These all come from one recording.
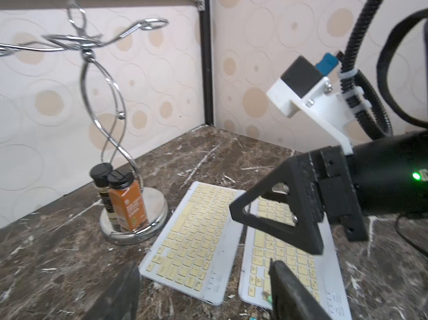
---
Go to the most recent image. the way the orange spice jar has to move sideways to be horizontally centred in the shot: right.
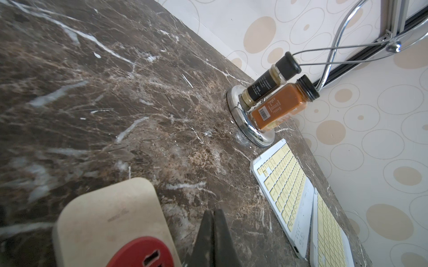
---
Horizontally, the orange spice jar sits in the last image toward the right.
